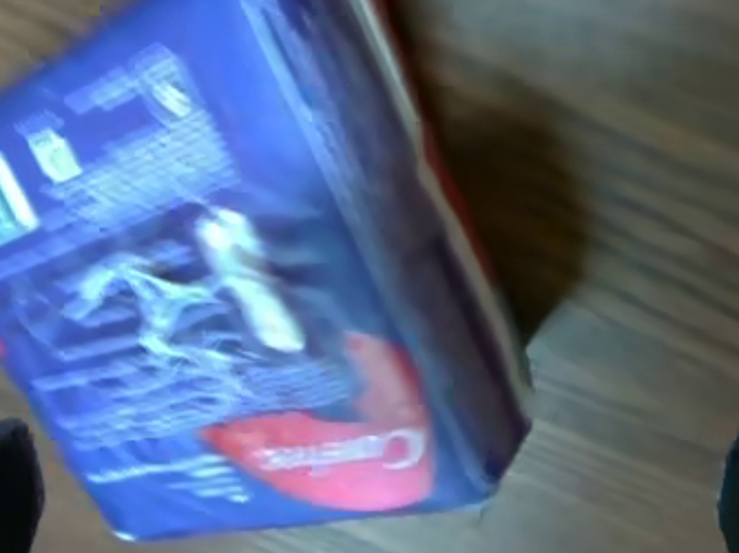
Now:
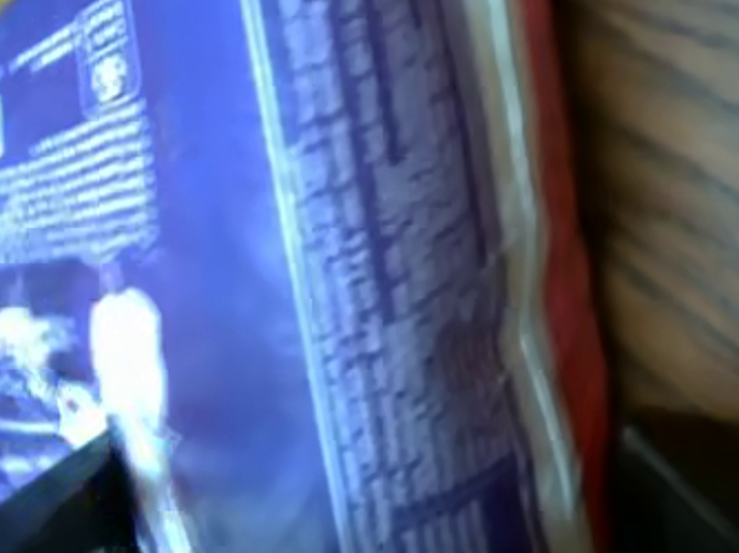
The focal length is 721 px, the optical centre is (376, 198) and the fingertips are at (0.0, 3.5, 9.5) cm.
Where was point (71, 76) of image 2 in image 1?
[138, 104]
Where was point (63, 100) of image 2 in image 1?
[131, 120]
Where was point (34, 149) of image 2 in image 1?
[112, 155]
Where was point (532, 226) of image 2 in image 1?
[414, 120]
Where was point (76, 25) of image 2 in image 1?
[132, 75]
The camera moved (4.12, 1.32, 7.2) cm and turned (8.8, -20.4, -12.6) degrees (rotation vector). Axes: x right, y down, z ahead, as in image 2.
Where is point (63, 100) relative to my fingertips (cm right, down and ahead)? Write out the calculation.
Match in image 1: (131, 120)
Lens distortion: small
Corrected for the turn = (131, 120) rotated by (-8.8, 20.4, 12.6) degrees = (405, 211)
Disparity in x = 405 - 63 = 342 px
Pixels from centre = 405 - 376 = 29 px
Depth = (focal length * move right - pixels from centre * move ahead) / disparity = (721 * 4.12 - 29 * 7.2) / 342 = (2970.52 - 208.8) / 342 = 2761.72 / 342 = 8.1 cm
Right of the camera = (x - centre x) * depth / focal length = (63 - 376) * 8.1 / 721 = -3.5 cm
Down from the camera = (y - centre y) * depth / focal length = (100 - 198) * 8.1 / 721 = -1.1 cm
Offset = (right, down, depth) - fingertips = (-3.5, -1.1, 8.1) - (0.0, 3.5, 9.5) = (-3.5, -4.6, -1.4) cm
Is that point where the fingertips would close? no
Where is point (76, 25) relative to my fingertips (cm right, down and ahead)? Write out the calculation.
Match in image 1: (132, 75)
Lens distortion: small
Corrected for the turn = (132, 75) rotated by (-8.8, 20.4, 12.6) degrees = (416, 171)
Disparity in x = 416 - 76 = 340 px
Pixels from centre = 416 - 376 = 40 px
Depth = (focal length * move right - pixels from centre * move ahead) / disparity = (721 * 4.12 - 40 * 7.2) / 340 = (2970.52 - 288) / 340 = 2682.52 / 340 = 7.9 cm
Right of the camera = (x - centre x) * depth / focal length = (76 - 376) * 7.9 / 721 = -3.3 cm
Down from the camera = (y - centre y) * depth / focal length = (25 - 198) * 7.9 / 721 = -1.9 cm
Offset = (right, down, depth) - fingertips = (-3.3, -1.9, 7.9) - (0.0, 3.5, 9.5) = (-3.3, -5.4, -1.6) cm
Is that point where the fingertips would close? no
